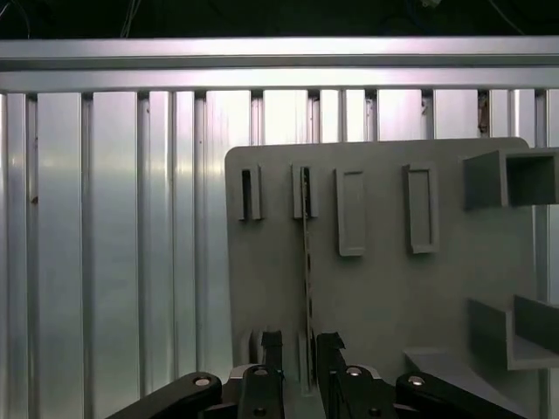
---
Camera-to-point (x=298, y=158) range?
232 mm
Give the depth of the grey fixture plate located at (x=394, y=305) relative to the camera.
232 mm
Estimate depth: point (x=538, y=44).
239 mm
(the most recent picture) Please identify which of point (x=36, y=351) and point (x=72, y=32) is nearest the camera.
point (x=36, y=351)
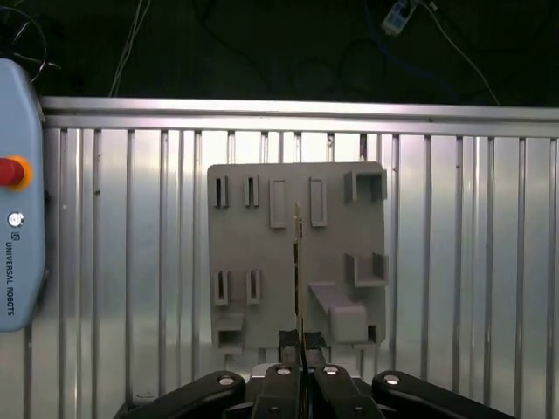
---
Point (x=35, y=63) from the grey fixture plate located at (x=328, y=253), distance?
1302 mm
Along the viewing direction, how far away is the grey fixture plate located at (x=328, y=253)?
408 mm
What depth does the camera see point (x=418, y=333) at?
419 mm
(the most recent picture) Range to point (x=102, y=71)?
1221 mm
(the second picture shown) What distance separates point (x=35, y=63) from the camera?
1169 mm
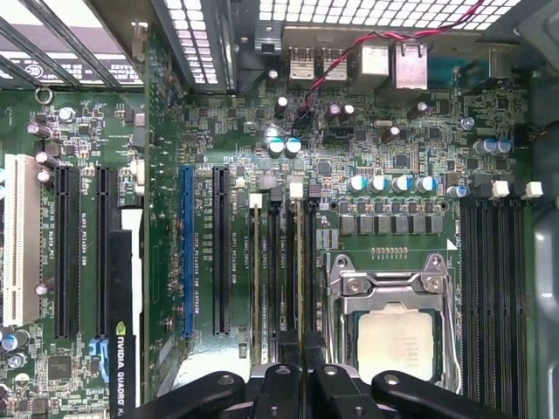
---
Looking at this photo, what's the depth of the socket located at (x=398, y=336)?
192 mm
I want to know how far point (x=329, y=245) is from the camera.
197 mm
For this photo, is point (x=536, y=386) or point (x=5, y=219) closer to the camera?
point (x=5, y=219)
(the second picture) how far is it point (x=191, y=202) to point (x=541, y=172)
431 mm
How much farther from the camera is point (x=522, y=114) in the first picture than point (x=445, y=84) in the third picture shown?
36 mm
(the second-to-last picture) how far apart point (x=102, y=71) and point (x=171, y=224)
1085 mm
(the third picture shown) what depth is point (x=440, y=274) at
198 mm
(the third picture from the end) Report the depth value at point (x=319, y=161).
231 mm
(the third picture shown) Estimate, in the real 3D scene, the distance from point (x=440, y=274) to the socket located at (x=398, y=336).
43 mm
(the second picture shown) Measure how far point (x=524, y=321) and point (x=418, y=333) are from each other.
133 mm
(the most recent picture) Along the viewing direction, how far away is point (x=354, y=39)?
173 mm
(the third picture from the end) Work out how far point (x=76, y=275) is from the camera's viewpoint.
243 mm
